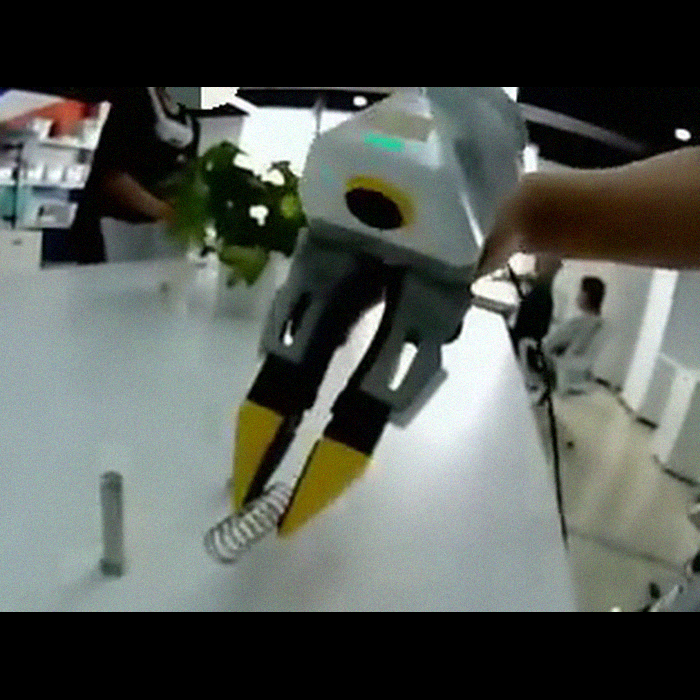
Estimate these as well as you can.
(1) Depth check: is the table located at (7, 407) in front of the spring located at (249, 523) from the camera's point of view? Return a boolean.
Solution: false
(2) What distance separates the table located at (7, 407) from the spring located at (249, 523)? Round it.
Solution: 31cm
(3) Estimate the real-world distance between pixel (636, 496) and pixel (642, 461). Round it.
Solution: 86cm
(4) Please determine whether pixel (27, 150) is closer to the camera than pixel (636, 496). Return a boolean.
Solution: false
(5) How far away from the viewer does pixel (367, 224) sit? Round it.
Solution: 18cm
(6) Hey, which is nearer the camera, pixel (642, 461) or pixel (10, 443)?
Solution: pixel (10, 443)
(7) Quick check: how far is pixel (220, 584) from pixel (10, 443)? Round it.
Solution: 22cm
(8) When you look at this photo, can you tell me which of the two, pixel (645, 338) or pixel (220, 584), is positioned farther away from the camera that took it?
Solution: pixel (645, 338)
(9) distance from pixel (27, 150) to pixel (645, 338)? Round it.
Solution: 620cm
